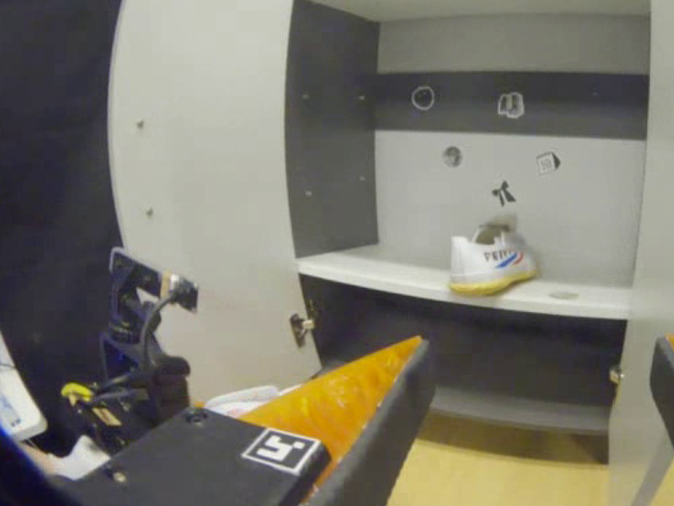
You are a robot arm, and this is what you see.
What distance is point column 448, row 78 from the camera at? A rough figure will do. about 68 cm
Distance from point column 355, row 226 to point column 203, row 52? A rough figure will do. about 45 cm
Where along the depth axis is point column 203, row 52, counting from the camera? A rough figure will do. about 44 cm
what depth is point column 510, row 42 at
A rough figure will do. about 60 cm
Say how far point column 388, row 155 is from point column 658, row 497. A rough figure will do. about 80 cm
